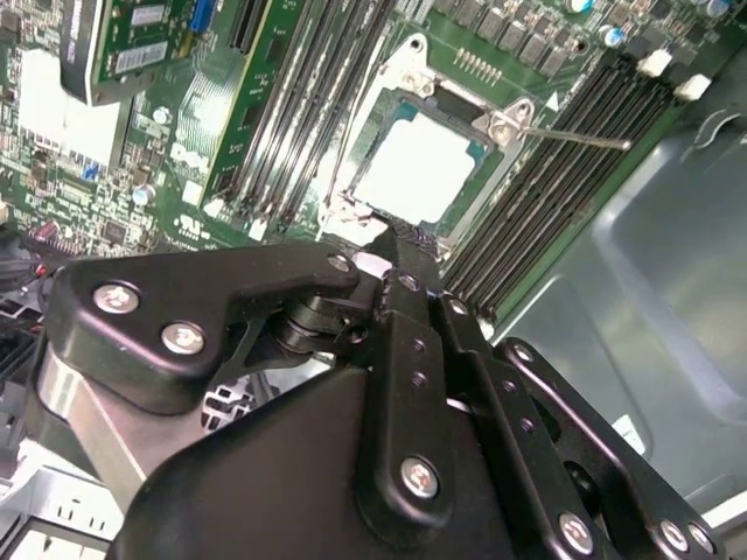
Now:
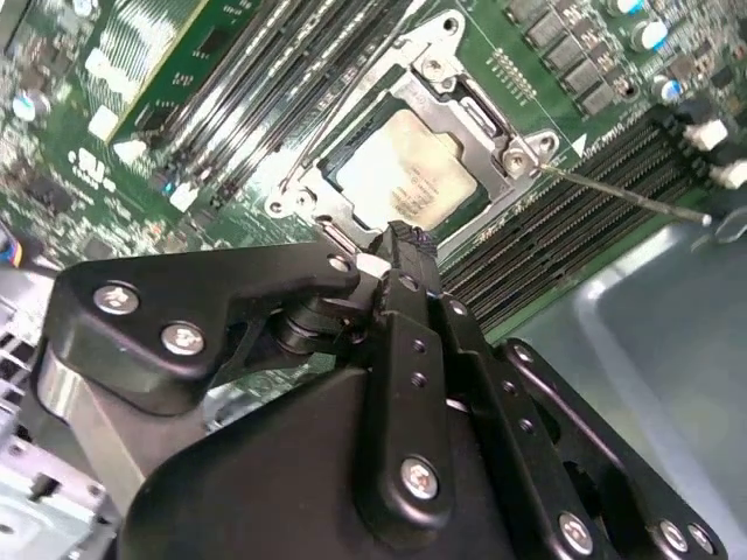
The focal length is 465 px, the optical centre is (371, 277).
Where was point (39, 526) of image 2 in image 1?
hidden
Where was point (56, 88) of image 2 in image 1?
[156, 177]
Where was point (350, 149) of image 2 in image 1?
[368, 160]
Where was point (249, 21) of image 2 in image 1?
[269, 92]
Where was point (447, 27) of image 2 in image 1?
[414, 47]
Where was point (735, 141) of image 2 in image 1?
[686, 60]
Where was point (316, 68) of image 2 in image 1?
[327, 108]
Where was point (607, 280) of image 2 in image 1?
[617, 206]
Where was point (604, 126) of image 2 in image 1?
[569, 80]
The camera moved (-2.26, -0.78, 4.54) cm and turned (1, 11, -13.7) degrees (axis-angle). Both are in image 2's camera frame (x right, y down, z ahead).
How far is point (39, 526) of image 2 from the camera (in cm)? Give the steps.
In image 1: hidden, so can't triangulate
Depth ≈ 17.5 cm
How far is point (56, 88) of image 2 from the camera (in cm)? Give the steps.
In image 1: (156, 177)
Lens distortion: small
With the camera's turn undone = (156, 177) rotated by (-1, -11, 13.7) degrees = (72, 110)
Parallax in y = 110 − 88 = 22 px
Pixels from centre = 110 − 277 = -167 px
Depth = (focal length × move down − pixels from centre × move ahead) ÷ parallax = (465 × (-0.78) − (-167) × 4.54) ÷ 22 = (-362.7 − (-758.18)) ÷ 22 = 395.48 ÷ 22 = 18.0 cm
